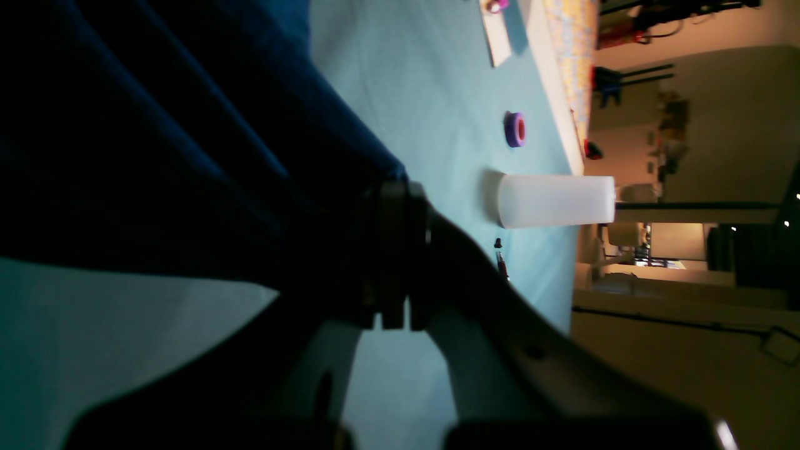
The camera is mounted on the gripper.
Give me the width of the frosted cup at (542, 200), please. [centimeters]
6.5 centimeters
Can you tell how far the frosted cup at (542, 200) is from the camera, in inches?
17.5 inches
